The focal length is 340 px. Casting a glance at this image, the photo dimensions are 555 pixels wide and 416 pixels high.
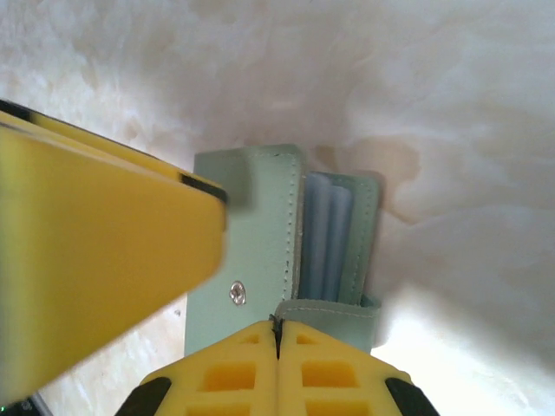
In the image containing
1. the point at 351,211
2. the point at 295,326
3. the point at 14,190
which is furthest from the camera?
the point at 351,211

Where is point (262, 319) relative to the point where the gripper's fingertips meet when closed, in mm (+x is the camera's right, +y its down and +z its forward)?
(-6, 0, 17)

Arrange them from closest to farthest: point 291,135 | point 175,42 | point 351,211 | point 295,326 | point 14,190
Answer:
1. point 14,190
2. point 295,326
3. point 351,211
4. point 291,135
5. point 175,42

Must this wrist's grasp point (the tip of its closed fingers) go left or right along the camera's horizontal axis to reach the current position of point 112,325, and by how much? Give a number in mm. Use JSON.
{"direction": "left", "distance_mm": 26}

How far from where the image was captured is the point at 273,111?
0.471 ft

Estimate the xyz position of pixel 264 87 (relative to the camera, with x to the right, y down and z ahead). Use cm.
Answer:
(-0.6, -5.3, 14.6)

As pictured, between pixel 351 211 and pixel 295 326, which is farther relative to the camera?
pixel 351 211

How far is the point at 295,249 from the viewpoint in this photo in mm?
101

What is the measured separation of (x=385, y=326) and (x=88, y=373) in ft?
0.786

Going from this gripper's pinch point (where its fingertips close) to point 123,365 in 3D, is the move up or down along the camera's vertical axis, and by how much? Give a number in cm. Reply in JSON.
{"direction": "down", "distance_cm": 6.7}

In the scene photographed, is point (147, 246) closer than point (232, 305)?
Yes

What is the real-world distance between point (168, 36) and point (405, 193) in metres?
0.149

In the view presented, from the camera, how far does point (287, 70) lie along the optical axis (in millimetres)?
138

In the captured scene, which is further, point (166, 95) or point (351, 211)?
point (166, 95)

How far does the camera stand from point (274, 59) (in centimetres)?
14.2

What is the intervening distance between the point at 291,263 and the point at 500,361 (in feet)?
0.225

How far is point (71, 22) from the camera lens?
243mm

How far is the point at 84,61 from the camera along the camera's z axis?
0.769ft

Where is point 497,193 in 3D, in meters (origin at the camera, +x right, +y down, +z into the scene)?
(0.064, -0.005, 0.099)

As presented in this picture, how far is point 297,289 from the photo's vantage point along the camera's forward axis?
10.4cm

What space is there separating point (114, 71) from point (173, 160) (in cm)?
8.3

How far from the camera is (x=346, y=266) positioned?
0.389 ft

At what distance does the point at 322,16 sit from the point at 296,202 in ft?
0.254

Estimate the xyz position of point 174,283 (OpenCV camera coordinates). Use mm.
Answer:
(-19, 13, 61)

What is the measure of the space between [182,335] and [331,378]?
0.137 m

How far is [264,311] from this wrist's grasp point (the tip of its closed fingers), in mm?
17

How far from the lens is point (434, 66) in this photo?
0.106 meters
